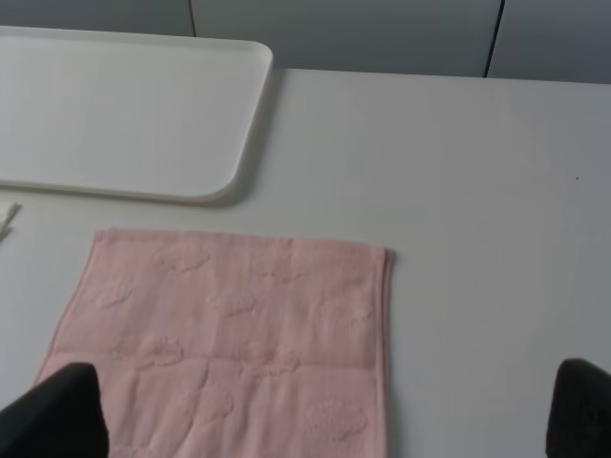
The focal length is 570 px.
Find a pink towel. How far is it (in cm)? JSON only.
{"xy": [229, 334], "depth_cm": 41.1}
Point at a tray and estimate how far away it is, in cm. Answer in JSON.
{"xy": [114, 114], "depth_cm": 57.8}
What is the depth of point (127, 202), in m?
0.502
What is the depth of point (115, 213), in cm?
49.4
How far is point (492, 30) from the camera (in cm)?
64.5
